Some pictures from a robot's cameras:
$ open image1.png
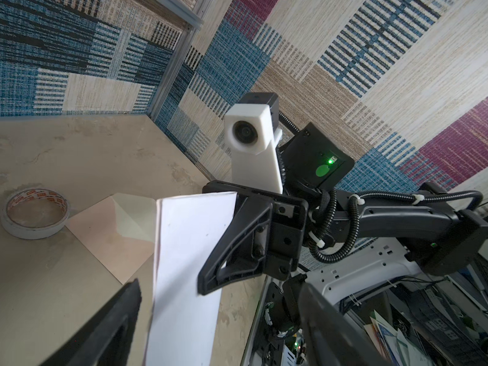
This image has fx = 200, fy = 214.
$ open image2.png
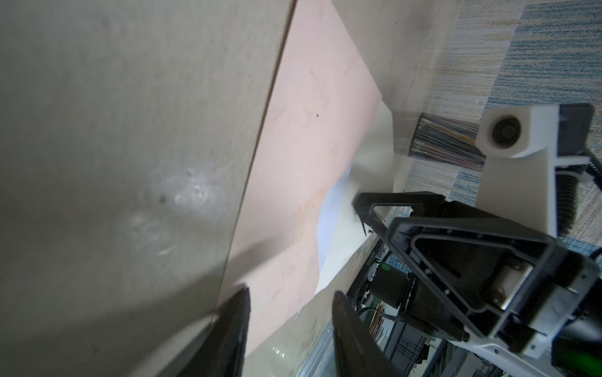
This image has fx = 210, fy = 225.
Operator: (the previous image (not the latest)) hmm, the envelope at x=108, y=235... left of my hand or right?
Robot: Left.
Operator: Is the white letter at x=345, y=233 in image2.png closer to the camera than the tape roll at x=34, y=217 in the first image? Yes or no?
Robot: Yes.
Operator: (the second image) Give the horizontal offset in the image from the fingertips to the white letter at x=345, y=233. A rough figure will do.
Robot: 0.05 m to the right.
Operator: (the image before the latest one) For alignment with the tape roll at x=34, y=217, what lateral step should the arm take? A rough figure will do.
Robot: 0.33 m to the left.
